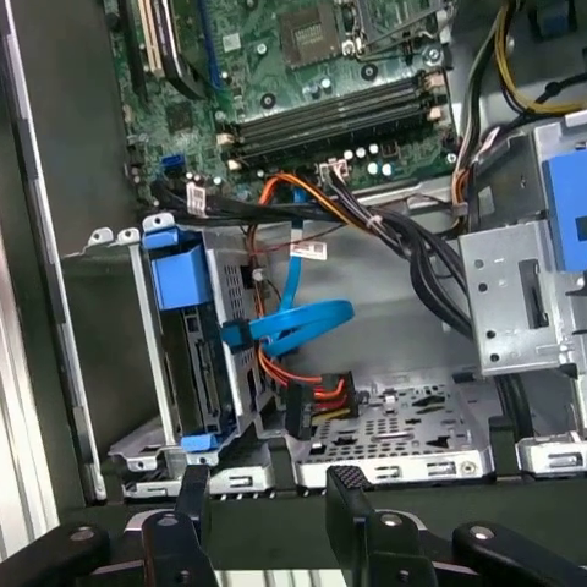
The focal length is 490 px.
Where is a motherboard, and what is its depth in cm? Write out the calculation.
Pixel: (243, 91)
Edges: (122, 99), (448, 99)
Span in the image = 448 − 122 = 326 px
Actual span ≈ 24.9 cm
Distance from the camera = focal length × actual span ÷ span in the image = 490 × 24.9 ÷ 326 = 37.4 cm
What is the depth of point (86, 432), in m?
0.26
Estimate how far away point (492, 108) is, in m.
0.33
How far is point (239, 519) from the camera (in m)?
0.23
